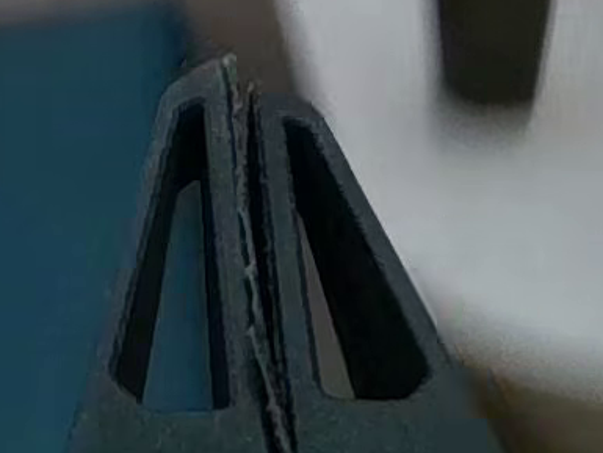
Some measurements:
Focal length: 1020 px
I'd like to know the distance between the point at 561,256 and the cup near 492,10.
=> approx. 14.5 cm
I want the depth gap: how far behind the point at 484,27 is the point at 357,11?
=> approx. 17.2 cm
Given the point at 49,65 and the cup near 492,10, return the one farther from the camera.
=> the point at 49,65
Which is the more faraway one, the point at 566,436 or the point at 364,119?
=> the point at 566,436
